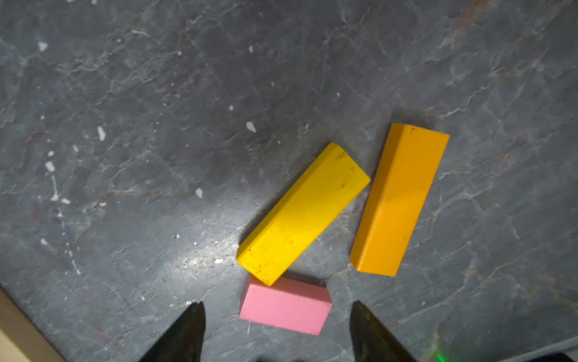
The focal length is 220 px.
The range from the camera to the spot at pixel [109, 187] is 5 inches.
The range from the camera to the spot at pixel [43, 135] is 5 inches.
The range from the camera to the spot at pixel [264, 305] is 6 inches.
